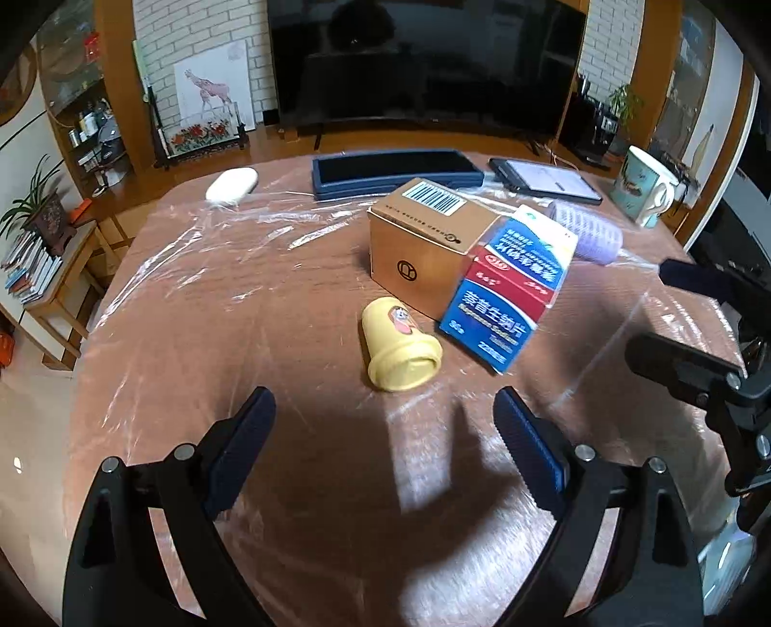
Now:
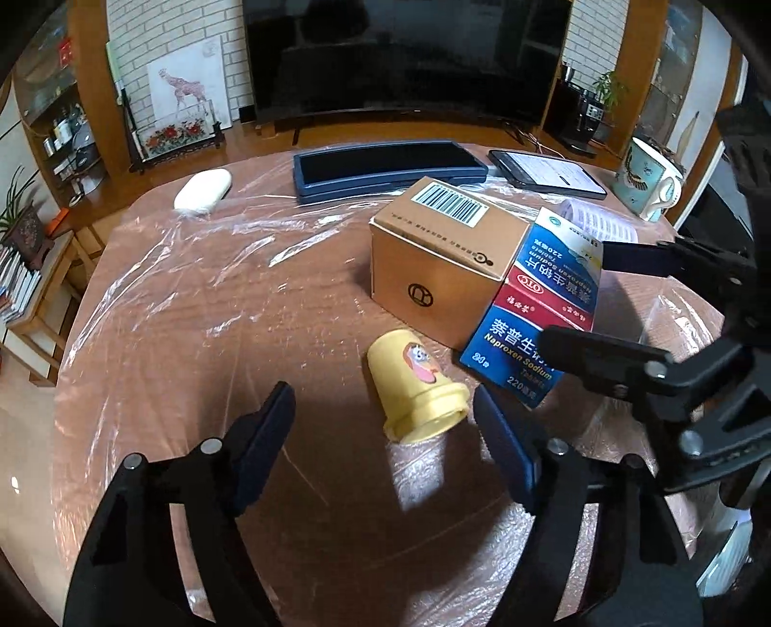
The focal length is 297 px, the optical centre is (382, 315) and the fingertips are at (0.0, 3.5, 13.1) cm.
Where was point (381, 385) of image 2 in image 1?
[370, 339]
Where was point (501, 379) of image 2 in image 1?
[474, 344]
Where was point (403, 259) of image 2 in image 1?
[392, 240]
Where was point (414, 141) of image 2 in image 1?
[424, 149]
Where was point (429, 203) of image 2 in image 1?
[416, 197]
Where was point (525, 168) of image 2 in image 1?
[521, 174]
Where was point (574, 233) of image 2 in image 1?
[548, 226]
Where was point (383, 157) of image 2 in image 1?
[393, 163]
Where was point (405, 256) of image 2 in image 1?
[394, 238]
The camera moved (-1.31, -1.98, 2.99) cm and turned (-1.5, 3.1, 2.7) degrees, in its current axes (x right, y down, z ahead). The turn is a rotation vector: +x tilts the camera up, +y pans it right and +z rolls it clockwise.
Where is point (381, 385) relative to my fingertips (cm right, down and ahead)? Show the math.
Same point in image 1: (370, 339)
Lens distortion: small
Without the rotation = (370, 339) rotated by (1.5, -3.1, -2.7) degrees = (355, 332)
Shift in y = 332 - 385 = -53 px
Pixels from centre = 332 - 315 = 17 px
Depth = (focal length × move down - pixels from centre × move ahead) / shift = (297 × (-1.98) - 17 × 2.99) / (-53) = (-588.06 - 50.83) / (-53) = -638.89 / (-53) = 12.1 cm
Right of the camera = (x - centre x) × depth / focal length = (381 - 382) × 12.1 / 297 = 0.0 cm
Down from the camera = (y - centre y) × depth / focal length = (385 - 315) × 12.1 / 297 = 2.9 cm
Offset = (right, down, depth) - fingertips = (0.0, 2.9, 12.1) - (0.0, 3.5, 13.1) = (0.0, -0.6, -1.0) cm
Is that point where the fingertips would close? yes
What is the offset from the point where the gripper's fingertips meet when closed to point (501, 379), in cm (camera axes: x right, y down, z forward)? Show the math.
Same point in image 1: (474, 344)
Lens distortion: too large to triangulate
Depth ≈ 12.7 cm
Right of the camera ≈ 5.5 cm
Down from the camera ≈ 3.0 cm
Offset = (right, down, depth) - fingertips = (5.5, 3.0, 12.7) - (0.0, 3.5, 13.1) = (5.5, -0.5, -0.4) cm
Is that point where the fingertips would close? no
